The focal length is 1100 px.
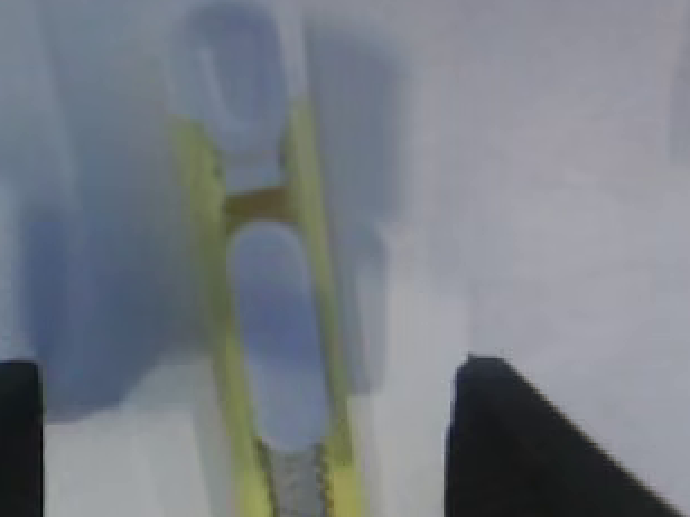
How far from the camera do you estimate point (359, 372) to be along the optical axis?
0.459 ft

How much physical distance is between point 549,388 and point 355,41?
0.173 ft

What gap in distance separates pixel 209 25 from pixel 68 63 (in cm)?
1.6

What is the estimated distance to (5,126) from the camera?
11.9cm

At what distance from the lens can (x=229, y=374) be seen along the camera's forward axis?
128 millimetres

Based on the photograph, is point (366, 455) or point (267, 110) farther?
point (366, 455)

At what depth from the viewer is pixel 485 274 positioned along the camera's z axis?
139 millimetres

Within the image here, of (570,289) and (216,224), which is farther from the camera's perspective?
(570,289)

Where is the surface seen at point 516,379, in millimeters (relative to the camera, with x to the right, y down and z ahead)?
(17, 12, 117)

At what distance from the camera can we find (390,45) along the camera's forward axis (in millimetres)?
125

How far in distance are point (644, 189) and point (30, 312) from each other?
7.5 centimetres

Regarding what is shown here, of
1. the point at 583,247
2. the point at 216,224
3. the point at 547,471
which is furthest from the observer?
the point at 583,247

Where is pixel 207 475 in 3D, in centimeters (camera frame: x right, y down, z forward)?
(-1.7, 2.7, 14.0)

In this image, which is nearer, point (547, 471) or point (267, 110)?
point (547, 471)

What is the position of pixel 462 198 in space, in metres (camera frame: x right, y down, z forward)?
(0.014, -0.007, 0.134)

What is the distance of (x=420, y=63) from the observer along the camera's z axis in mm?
127

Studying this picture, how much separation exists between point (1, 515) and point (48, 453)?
36 millimetres

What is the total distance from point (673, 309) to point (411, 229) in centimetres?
3.7

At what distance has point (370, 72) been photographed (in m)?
0.126

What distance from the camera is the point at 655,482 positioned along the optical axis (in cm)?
15.6

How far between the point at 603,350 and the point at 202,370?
0.051m

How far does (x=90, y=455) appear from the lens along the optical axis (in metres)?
0.136

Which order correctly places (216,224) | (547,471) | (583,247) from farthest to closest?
1. (583,247)
2. (216,224)
3. (547,471)
